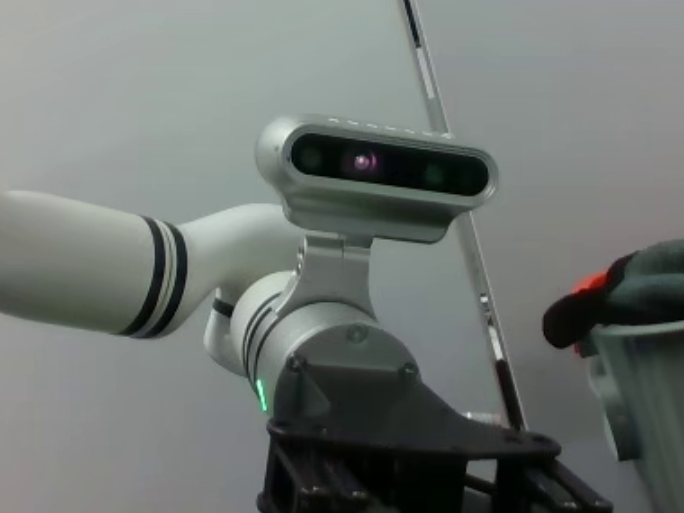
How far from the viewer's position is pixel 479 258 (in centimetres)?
69.9

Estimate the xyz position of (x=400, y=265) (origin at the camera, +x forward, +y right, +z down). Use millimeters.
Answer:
(702, 38, 6)

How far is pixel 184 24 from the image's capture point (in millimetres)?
711

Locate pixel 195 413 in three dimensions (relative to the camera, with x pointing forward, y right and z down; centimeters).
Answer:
(71.6, -9.5, 10.1)

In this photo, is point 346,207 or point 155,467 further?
point 155,467

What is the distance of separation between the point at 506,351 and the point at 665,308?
283mm

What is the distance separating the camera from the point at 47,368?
728 millimetres

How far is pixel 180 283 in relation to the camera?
0.477 meters

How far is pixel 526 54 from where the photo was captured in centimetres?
69.3

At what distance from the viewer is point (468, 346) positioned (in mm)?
700

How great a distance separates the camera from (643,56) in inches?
27.07

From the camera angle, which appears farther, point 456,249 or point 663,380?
point 456,249

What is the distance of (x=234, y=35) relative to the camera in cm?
70.8

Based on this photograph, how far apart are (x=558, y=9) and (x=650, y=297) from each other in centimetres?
32.1

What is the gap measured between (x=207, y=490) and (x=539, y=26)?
0.367 metres

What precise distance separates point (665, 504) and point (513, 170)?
30.4 cm

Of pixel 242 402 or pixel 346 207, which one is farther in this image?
pixel 242 402

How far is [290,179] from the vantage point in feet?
1.305

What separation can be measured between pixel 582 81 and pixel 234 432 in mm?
318

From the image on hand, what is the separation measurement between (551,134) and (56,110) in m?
0.324

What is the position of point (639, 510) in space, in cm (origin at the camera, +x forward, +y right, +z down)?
(69.5, 18.8, 16.0)
